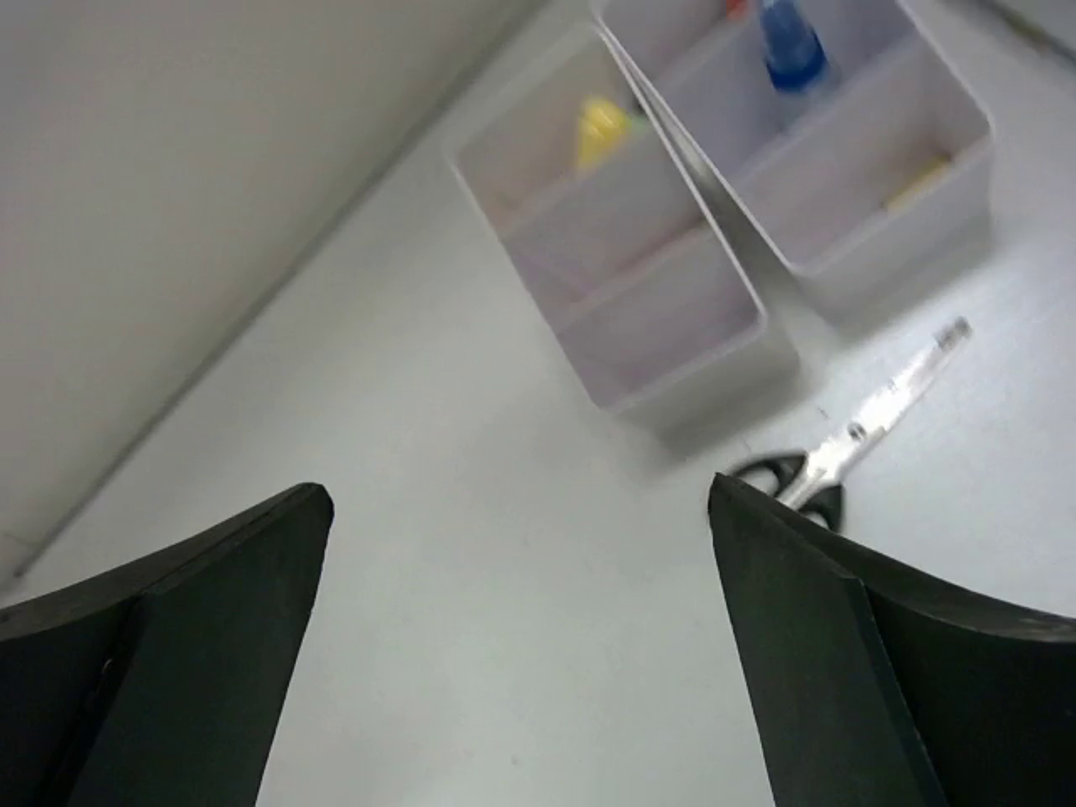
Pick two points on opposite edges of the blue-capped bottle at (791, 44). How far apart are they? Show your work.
Physical span ≈ 2.3 cm
Opposite edges: (765, 48), (820, 41)
Span in pixels = √((820 − 765)² + (48 − 41)²) = 55 px
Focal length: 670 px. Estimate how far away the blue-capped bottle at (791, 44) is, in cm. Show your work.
Depth = focal length × physical span / span in pixels = 670 × 2.3 / 55 = 28.0 cm
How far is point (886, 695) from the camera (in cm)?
7.3
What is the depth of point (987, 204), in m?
0.309
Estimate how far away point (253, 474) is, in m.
0.592
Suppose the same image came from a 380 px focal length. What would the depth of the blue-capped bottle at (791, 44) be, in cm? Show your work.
Depth = focal length × physical span / span in pixels = 380 × 2.3 / 55 = 15.9 cm
